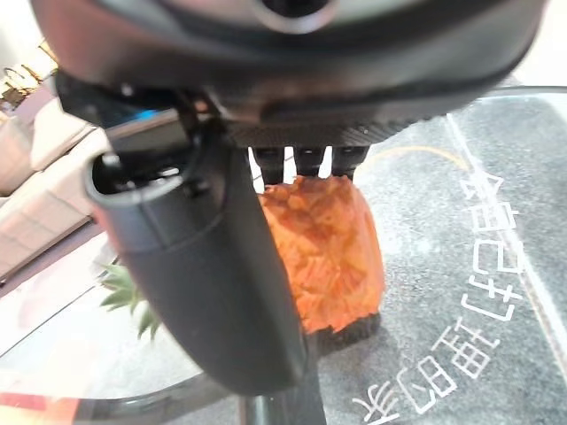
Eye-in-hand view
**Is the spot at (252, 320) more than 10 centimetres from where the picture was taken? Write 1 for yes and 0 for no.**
0

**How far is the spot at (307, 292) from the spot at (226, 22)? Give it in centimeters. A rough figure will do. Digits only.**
9

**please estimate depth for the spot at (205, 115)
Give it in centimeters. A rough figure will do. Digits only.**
5

